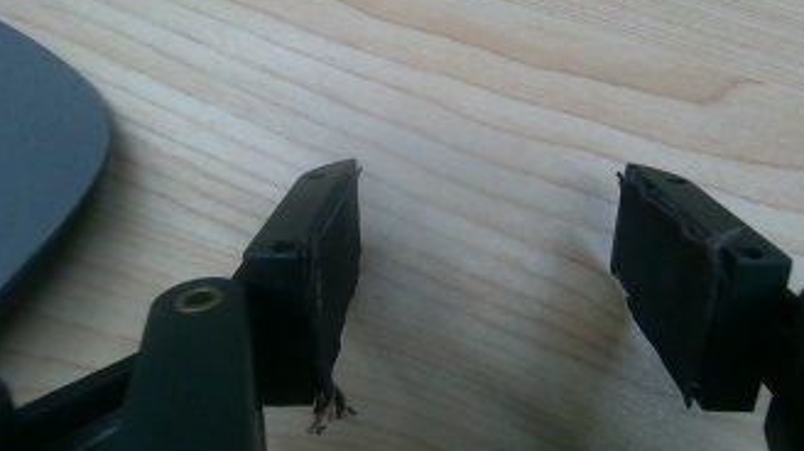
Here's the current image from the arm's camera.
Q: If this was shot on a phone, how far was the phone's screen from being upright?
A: 68 deg
